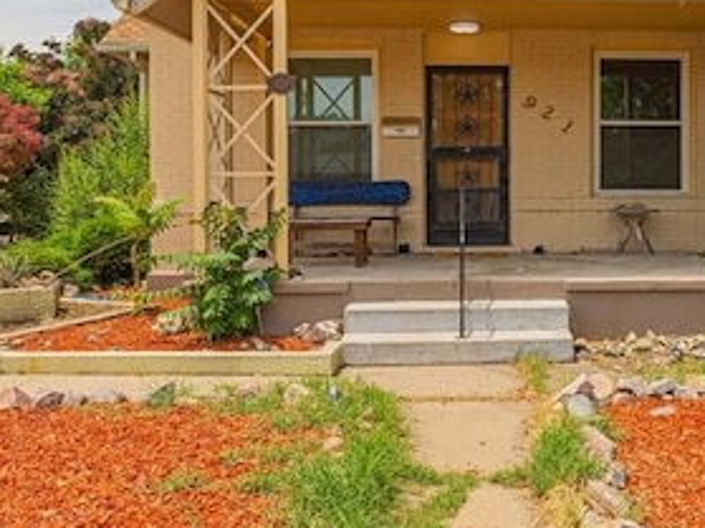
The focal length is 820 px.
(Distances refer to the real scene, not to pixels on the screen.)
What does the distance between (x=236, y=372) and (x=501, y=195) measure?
14.8ft

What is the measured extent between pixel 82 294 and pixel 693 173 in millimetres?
7114

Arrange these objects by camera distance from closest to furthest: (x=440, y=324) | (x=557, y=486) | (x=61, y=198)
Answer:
(x=557, y=486) < (x=440, y=324) < (x=61, y=198)

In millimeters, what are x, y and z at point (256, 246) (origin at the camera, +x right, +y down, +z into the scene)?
(-749, -159, 6857)

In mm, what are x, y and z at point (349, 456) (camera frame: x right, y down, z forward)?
(7, 874, 3904)

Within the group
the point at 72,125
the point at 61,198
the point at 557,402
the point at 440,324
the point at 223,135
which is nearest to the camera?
the point at 557,402

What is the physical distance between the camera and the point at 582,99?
9.24 meters

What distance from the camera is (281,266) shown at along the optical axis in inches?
284

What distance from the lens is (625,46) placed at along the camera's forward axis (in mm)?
9126

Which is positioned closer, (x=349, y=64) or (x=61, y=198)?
(x=349, y=64)

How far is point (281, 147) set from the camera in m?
7.12

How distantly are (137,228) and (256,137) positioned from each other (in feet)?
6.43

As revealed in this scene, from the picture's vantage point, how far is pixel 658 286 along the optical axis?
6803 millimetres

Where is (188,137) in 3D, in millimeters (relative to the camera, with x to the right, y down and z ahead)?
(-1871, -1496, 9856)

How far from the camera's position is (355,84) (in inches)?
378

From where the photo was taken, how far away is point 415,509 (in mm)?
3608

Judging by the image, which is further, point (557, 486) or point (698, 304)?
point (698, 304)

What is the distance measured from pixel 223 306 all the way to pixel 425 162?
378 centimetres

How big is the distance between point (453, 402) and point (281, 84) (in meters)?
3.17

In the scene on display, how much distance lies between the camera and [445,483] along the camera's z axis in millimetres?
3882

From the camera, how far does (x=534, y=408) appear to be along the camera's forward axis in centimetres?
505

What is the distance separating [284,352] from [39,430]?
1.87 metres

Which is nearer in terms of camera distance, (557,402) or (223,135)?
(557,402)
